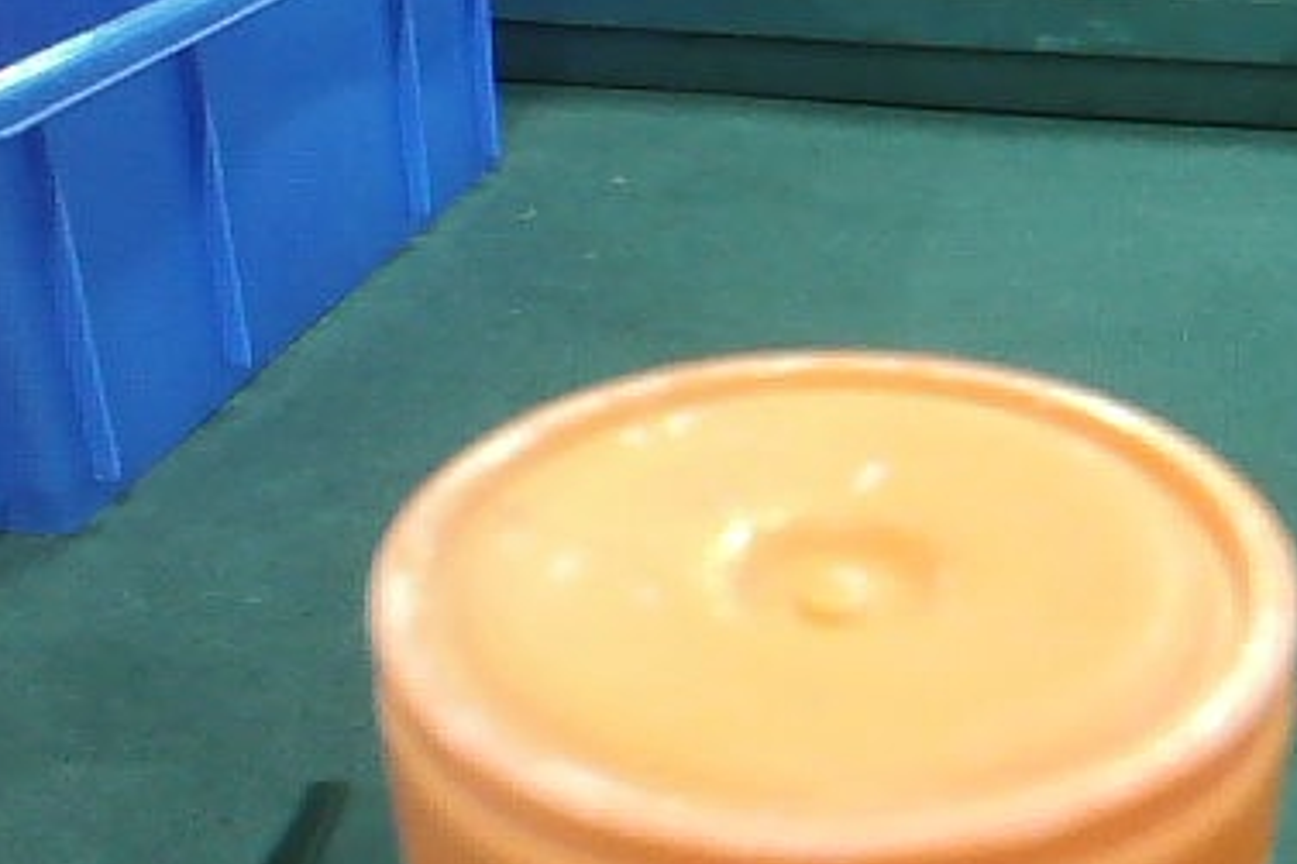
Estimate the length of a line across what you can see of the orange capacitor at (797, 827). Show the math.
Physical size ~ 4.1 cm
Opposite edges: (397, 827), (1274, 827)
Size in pixels = 1274 - 397 = 877 px
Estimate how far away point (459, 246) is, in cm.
87.3
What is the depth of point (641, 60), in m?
1.104
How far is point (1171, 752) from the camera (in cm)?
7.2
